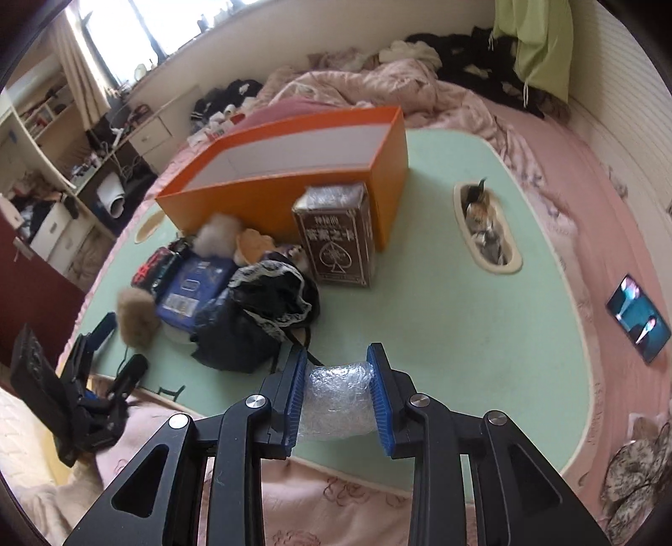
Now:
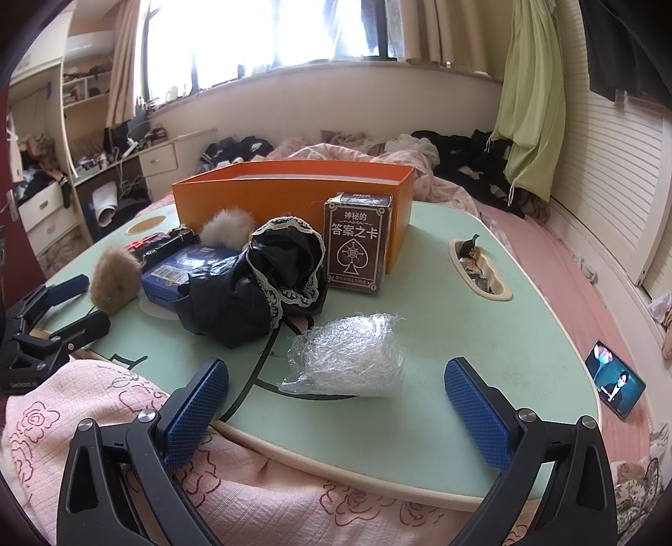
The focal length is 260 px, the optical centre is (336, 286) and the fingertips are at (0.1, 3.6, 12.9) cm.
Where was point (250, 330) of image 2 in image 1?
[261, 356]
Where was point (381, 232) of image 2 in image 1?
[357, 232]
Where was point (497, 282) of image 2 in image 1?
[506, 244]
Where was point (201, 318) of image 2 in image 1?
[216, 360]
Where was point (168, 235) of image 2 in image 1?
[168, 251]
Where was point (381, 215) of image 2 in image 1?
[353, 217]
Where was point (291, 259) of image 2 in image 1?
[273, 296]
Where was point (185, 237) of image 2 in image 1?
[182, 253]
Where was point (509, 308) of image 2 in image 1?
[514, 284]
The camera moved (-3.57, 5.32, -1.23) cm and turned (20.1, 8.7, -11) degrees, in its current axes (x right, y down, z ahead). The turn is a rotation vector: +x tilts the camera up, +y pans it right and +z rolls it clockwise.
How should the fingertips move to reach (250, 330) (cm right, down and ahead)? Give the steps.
Match in image 1: (261, 356)
Lens distortion: small
Without the rotation = (261, 356) rotated by (-20.1, -8.7, 11) degrees = (172, 453)
Parallax in y = 453 - 330 = 123 px
Pixels from centre = 453 - 286 = 167 px
Depth = (focal length * move down - pixels from centre * move ahead) / parallax = (260 * 5.32 - 167 * (-1.23)) / 123 = (1383.2 - (-205.41)) / 123 = 1588.61 / 123 = 12.9 cm
Right of the camera: about -4.4 cm
Down from the camera: about 2.3 cm
Offset = (right, down, depth) - fingertips = (-4.4, 2.3, 12.9) - (0.1, 3.6, 12.9) = (-4.5, -1.3, 0.0) cm
Between the fingers? maybe
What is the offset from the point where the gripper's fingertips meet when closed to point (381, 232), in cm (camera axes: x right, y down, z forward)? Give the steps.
Match in image 1: (357, 232)
Lens distortion: small
Without the rotation = (357, 232) rotated by (-20.1, -8.7, 11) degrees = (318, 325)
Parallax in y = 325 - 232 = 93 px
Pixels from centre = 325 - 286 = 39 px
Depth = (focal length * move down - pixels from centre * move ahead) / parallax = (260 * 5.32 - 39 * (-1.23)) / 93 = (1383.2 - (-47.97)) / 93 = 1431.17 / 93 = 15.4 cm
Right of the camera = (x - centre x) * depth / focal length = (381 - 336) * 15.4 / 260 = 2.7 cm
Down from the camera = (y - centre y) * depth / focal length = (232 - 286) * 15.4 / 260 = -3.2 cm
Offset = (right, down, depth) - fingertips = (2.7, -3.2, 15.4) - (0.1, 3.6, 12.9) = (2.6, -6.8, 2.5) cm
Between the fingers? no
